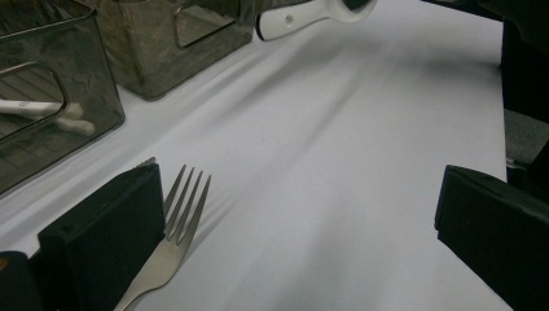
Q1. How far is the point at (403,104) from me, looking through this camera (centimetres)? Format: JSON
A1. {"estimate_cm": 26.3}

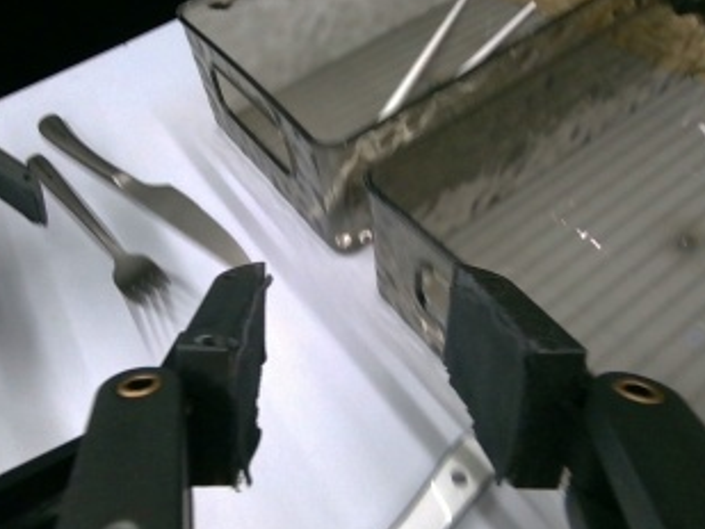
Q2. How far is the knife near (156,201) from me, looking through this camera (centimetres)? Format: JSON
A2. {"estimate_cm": 29.1}

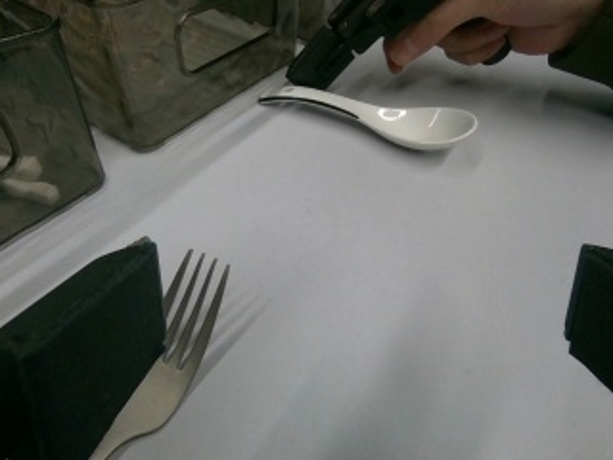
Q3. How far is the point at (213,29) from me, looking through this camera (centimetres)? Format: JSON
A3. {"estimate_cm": 32.9}

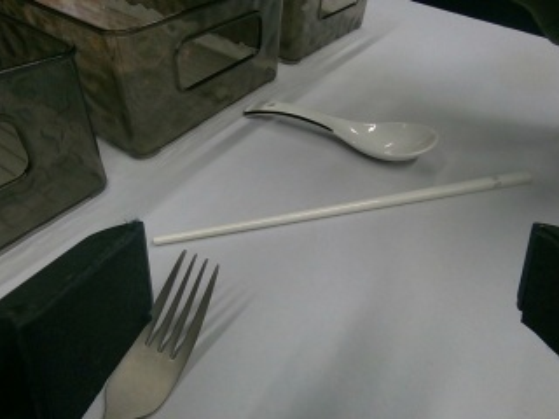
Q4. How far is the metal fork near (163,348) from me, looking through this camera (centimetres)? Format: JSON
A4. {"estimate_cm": 15.4}

